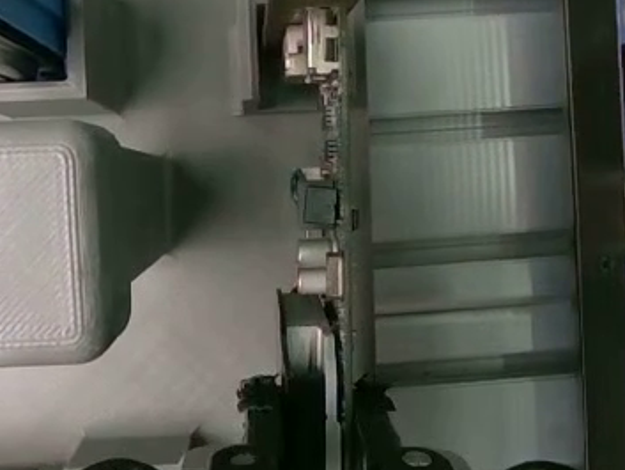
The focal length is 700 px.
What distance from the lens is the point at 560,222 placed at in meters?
0.229

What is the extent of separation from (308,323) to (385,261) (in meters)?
0.084

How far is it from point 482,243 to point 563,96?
54mm

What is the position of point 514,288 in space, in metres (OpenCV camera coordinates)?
(0.065, 0.017, 0.231)

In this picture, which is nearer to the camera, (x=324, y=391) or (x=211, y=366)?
(x=324, y=391)

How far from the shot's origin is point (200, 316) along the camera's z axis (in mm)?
221

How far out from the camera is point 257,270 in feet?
0.727

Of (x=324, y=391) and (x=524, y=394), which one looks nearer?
(x=324, y=391)

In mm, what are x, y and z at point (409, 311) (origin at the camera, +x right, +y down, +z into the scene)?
(31, 25, 231)

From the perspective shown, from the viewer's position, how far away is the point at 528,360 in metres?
0.233

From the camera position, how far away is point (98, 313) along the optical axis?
8.0 cm

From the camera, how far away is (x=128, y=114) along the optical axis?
214 mm

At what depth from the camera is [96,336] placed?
0.080m

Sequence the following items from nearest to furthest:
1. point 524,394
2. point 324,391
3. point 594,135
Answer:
point 324,391 < point 594,135 < point 524,394

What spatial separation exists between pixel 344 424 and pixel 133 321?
10.0 cm

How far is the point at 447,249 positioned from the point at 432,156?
0.030 m

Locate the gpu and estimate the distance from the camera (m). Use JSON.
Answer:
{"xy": [331, 284], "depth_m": 0.152}

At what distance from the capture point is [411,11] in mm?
222
